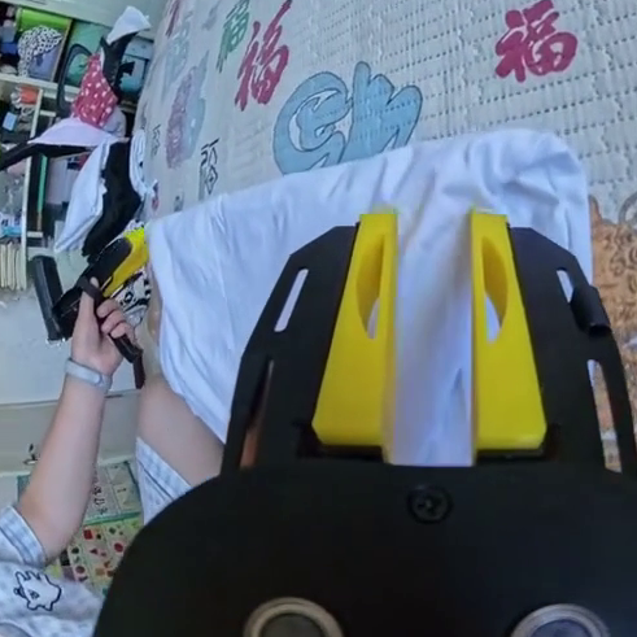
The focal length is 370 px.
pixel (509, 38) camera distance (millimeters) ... 123
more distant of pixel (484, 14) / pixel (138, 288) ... pixel (138, 288)
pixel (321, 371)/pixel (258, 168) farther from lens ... pixel (258, 168)
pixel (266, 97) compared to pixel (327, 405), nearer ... pixel (327, 405)
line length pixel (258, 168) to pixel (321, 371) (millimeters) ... 266
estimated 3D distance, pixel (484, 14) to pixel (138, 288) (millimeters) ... 678
